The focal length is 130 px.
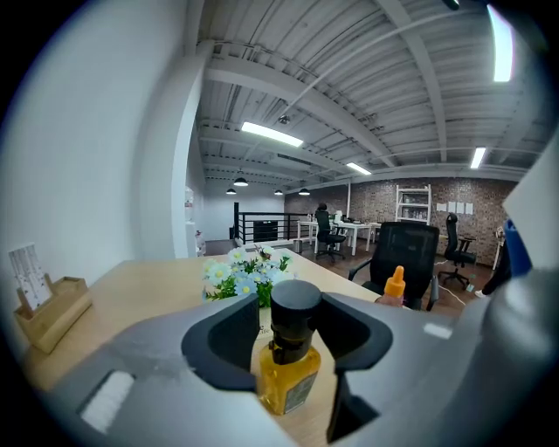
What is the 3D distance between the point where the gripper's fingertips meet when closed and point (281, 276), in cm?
11.3

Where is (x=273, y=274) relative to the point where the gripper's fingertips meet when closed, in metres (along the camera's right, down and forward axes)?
(-0.023, 0.030, 0.108)

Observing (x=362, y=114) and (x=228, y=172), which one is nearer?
(x=362, y=114)

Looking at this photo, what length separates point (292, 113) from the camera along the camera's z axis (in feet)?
6.946

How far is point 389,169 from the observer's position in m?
3.451

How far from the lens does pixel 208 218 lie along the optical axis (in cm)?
518.1

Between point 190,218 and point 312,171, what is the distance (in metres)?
4.377

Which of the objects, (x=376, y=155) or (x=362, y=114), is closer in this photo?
(x=362, y=114)

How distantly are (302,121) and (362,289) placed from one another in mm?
3138

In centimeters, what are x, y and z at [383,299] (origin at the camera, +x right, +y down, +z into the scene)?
(17.5, 12.6, 17.7)

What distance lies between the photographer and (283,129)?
8.807 feet

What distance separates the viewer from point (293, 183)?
5.495 meters

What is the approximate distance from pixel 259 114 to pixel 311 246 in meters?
3.480

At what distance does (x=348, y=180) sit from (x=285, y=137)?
3.679 meters

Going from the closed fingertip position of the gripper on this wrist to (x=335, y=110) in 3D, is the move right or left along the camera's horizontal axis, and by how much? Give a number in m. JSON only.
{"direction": "right", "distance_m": 0.884}

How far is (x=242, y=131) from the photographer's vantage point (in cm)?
272.0

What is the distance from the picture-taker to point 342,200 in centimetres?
487.3

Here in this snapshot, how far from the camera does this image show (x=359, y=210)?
4.687 meters

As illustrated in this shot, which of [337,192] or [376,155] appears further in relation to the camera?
[337,192]

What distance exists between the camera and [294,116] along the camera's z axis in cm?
219.6

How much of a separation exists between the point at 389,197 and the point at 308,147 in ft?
10.488

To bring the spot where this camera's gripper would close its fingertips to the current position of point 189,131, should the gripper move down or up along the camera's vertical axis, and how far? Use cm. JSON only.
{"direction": "up", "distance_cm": 100.3}

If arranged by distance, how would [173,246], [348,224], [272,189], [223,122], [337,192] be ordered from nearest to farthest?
1. [173,246]
2. [223,122]
3. [348,224]
4. [337,192]
5. [272,189]

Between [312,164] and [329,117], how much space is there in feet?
8.825

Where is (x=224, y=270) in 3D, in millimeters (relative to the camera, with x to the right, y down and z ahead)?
(-83, 64, 176)

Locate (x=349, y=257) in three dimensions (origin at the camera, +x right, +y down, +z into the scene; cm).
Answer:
(160.2, 76.5, 290.1)

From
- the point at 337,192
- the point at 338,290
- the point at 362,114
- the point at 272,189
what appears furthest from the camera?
the point at 272,189
